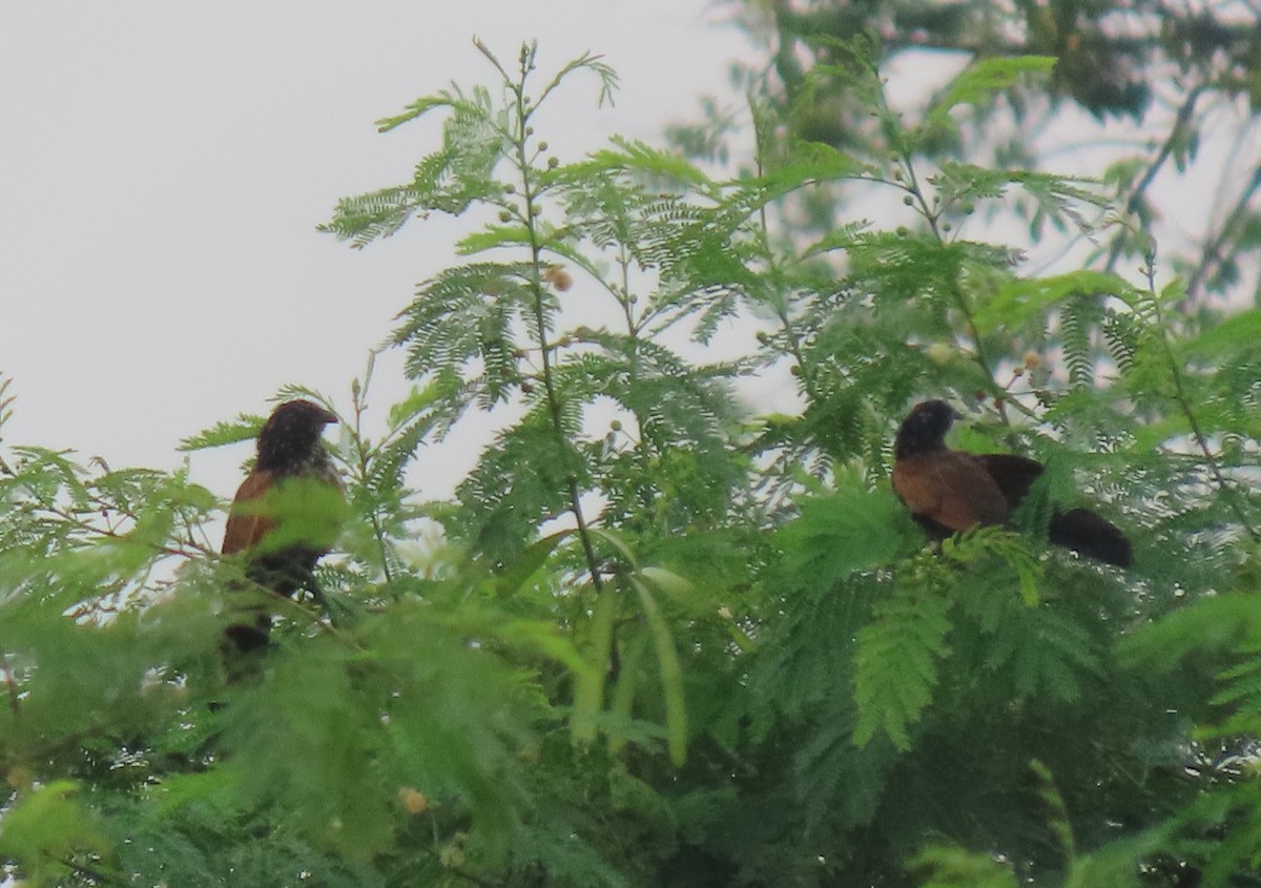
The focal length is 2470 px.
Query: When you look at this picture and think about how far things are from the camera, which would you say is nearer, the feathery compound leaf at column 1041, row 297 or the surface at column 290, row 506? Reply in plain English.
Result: Of the feathery compound leaf at column 1041, row 297 and the surface at column 290, row 506, nearest the camera position is the surface at column 290, row 506.
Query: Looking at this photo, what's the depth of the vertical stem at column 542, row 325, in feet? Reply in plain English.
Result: In camera coordinates, the vertical stem at column 542, row 325 has a depth of 9.8 feet.
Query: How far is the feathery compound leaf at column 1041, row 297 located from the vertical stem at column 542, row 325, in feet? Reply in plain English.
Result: Straight-line distance, the feathery compound leaf at column 1041, row 297 to the vertical stem at column 542, row 325: 2.1 feet.
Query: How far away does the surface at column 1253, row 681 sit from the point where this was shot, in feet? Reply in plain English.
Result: The distance between the lens and the surface at column 1253, row 681 is 8.3 feet.
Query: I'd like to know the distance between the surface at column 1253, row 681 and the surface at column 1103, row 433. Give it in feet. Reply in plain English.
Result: The distance from the surface at column 1253, row 681 to the surface at column 1103, row 433 is 1.4 feet.
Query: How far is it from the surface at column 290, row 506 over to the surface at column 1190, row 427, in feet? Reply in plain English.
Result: Between the surface at column 290, row 506 and the surface at column 1190, row 427, the distance is 3.6 feet.
